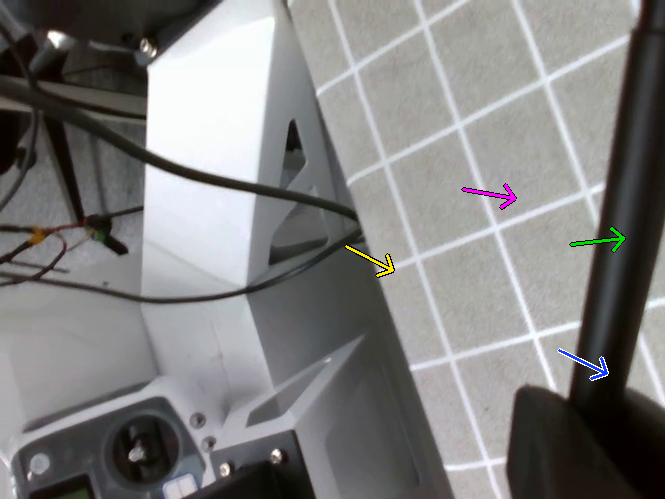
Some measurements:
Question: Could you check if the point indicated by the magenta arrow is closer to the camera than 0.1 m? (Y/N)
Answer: N

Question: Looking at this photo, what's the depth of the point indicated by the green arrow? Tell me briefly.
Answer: Roughly 0.098 m.

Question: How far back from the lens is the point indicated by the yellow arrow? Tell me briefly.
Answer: Roughly 0.329 m.

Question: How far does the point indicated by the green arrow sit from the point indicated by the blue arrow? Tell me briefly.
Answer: roughly 0.023 m

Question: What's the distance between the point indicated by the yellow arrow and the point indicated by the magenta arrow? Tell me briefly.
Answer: About 0.072 m, straight-line.

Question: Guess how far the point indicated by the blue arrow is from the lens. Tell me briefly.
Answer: 0.104 m from the camera.

